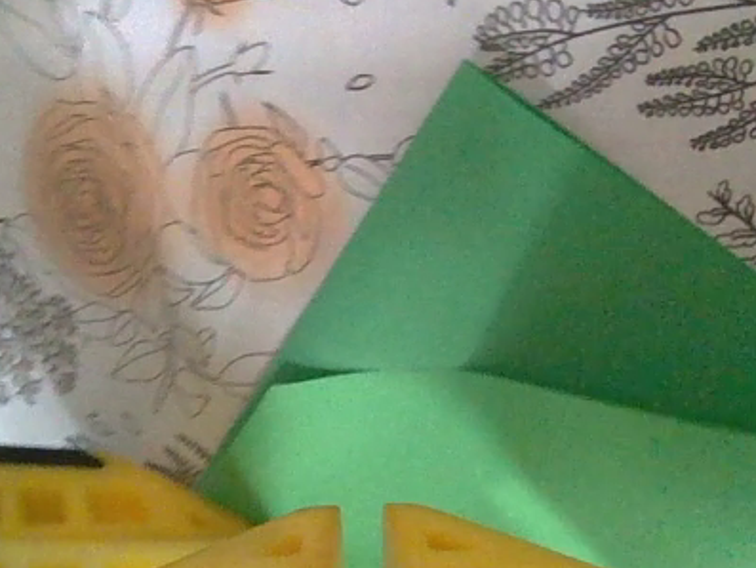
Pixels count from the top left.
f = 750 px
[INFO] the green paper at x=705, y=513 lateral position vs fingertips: right by 4.3 cm
